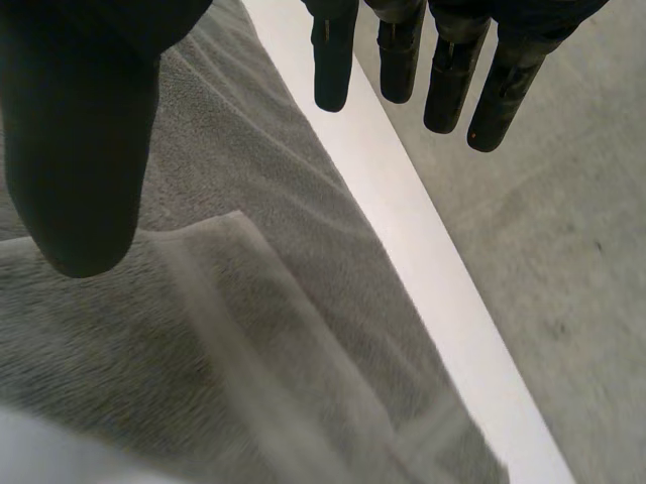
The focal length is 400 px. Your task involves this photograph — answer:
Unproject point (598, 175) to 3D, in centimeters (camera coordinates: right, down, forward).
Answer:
(36.4, -8.2, 51.5)

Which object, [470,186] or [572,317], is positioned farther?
[470,186]

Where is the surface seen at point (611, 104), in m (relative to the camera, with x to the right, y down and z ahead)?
(0.381, -0.176, 0.515)

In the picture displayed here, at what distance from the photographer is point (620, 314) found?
1.579ft

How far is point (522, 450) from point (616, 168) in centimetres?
36.9

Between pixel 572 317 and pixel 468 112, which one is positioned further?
pixel 468 112

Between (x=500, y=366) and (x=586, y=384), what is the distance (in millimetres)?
102

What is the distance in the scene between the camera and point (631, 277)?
0.479m

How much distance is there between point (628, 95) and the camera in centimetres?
50.3

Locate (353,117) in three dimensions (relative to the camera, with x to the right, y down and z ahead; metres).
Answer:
(0.057, -0.203, 0.664)

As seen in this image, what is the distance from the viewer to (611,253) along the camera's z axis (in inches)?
19.49

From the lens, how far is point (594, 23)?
54.0cm

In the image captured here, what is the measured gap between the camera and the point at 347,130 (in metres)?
0.622

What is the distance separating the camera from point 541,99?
0.574 metres

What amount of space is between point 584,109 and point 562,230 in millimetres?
168

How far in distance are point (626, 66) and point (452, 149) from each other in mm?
243

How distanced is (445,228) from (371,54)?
15.94 inches

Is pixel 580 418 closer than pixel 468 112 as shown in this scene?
Yes

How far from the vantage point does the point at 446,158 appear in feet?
2.188

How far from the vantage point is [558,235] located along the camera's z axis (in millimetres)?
538

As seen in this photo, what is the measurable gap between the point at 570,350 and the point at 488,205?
0.755 ft
